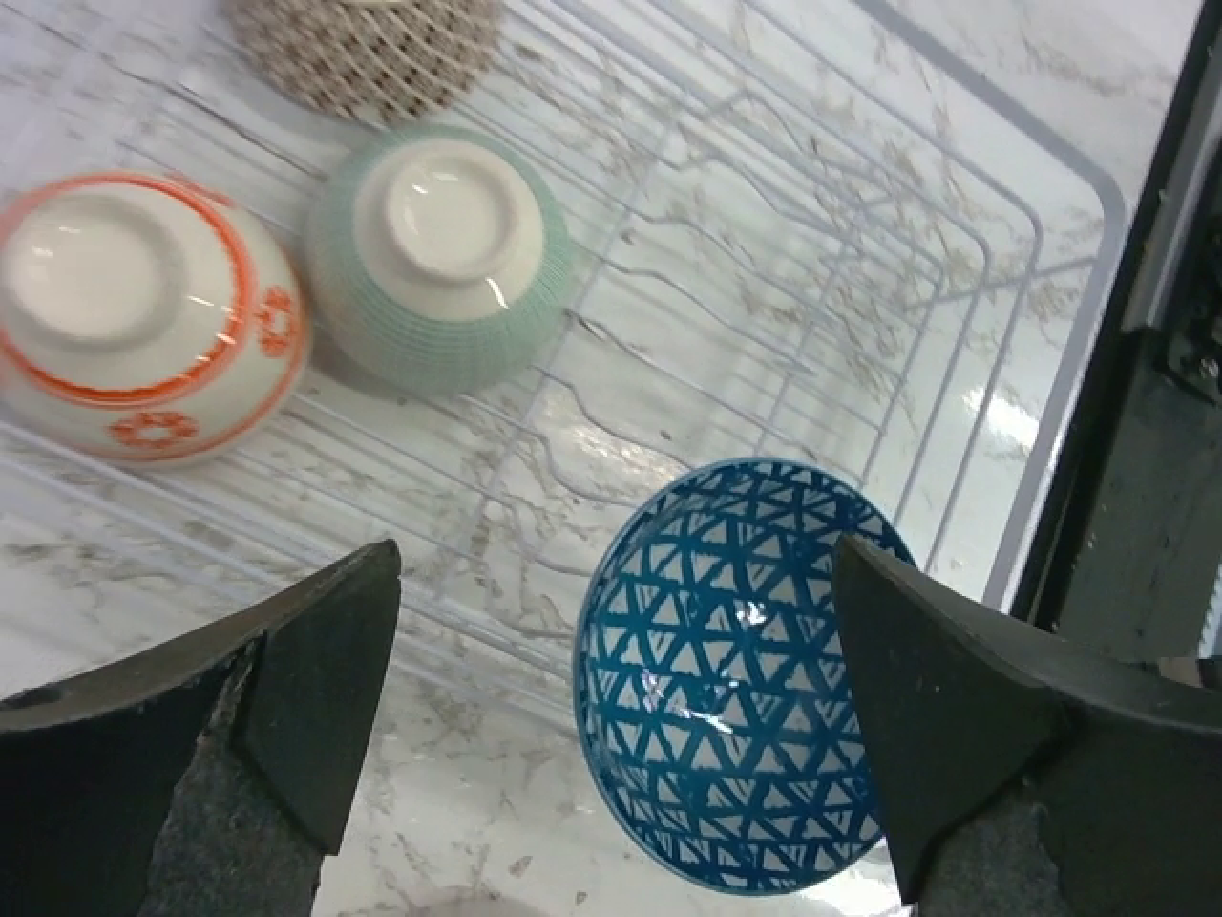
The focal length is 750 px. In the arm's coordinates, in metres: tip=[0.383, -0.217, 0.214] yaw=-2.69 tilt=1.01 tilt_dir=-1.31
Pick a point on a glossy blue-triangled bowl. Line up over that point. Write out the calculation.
Glossy blue-triangled bowl: pixel (722, 749)
Spot straight below the gripper: (493, 547)
Gap right in the image ≈ 0.057 m
Gap up in the image ≈ -0.063 m
Image right, in the arm's axes = (cos(yaw), sin(yaw)) = (cos(-2.69), sin(-2.69)) = (-0.900, -0.436)
Image up, in the arm's axes = (-sin(yaw), cos(yaw)) = (0.436, -0.900)
Move = gap right × image right + gap up × image up = 0.057 × (-0.900, -0.436) + (-0.063) × (0.436, -0.900) = (-0.079, 0.032) m
Target = tip + move = (0.383, -0.217) + (-0.079, 0.032) = (0.304, -0.185) m
Length of the move = √((-0.079)² + 0.032²) = 0.085 m
Already lined up (within 0.02 m)? 0.085 ≥ 0.02, so no
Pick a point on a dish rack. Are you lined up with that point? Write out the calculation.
Dish rack: pixel (846, 258)
Spot straight below the gripper: (493, 547)
Gap right in the image ≈ 0.194 m
Gap up in the image ≈ 0.158 m
Image right, in the arm's axes = (cos(yaw), sin(yaw)) = (cos(-2.69), sin(-2.69)) = (-0.900, -0.436)
Image up, in the arm's axes = (-sin(yaw), cos(yaw)) = (0.436, -0.900)
Move = gap right × image right + gap up × image up = 0.194 × (-0.900, -0.436) + 0.158 × (0.436, -0.900) = (-0.106, -0.227) m
Target = tip + move = (0.383, -0.217) + (-0.106, -0.227) = (0.277, -0.444) m
Length of the move = √((-0.106)² + (-0.227)²) = 0.251 m
Lined up (within 0.02 m)? 0.251 ≥ 0.02, so no
